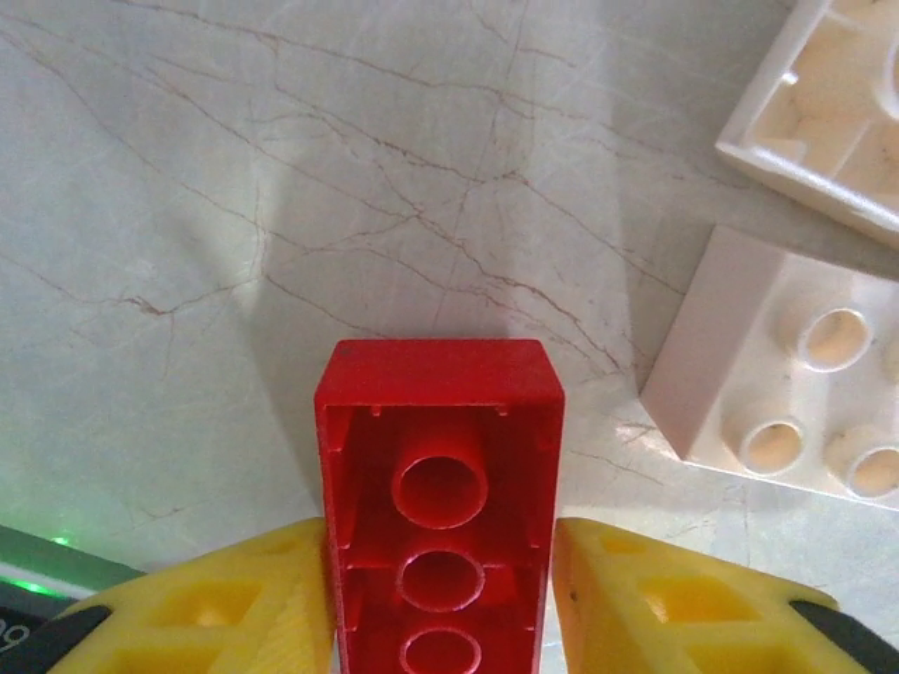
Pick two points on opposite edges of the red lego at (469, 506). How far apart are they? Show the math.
True size ≈ 3.2 cm
Edge pixels: (326, 506), (552, 506)
Size in pixels = 552 - 326 = 226 px
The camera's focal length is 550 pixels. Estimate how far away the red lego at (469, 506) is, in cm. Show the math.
Distance = focal length * true size / size in pixels = 550 * 3.2 / 226 = 7.8 cm
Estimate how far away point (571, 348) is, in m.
0.09
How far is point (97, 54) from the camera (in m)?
0.07
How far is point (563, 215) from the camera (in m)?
0.08
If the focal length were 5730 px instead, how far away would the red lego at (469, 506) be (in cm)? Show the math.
Distance = focal length * true size / size in pixels = 5730 * 3.2 / 226 = 81.1 cm
